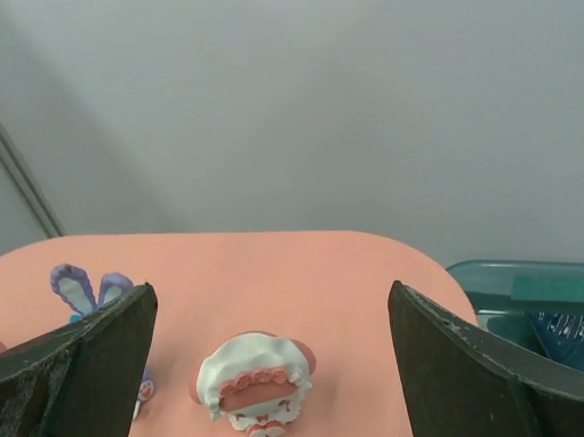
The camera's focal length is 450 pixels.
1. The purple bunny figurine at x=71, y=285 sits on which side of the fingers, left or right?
That's left.
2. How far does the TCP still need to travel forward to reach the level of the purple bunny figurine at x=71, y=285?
About 37 millimetres along the axis.
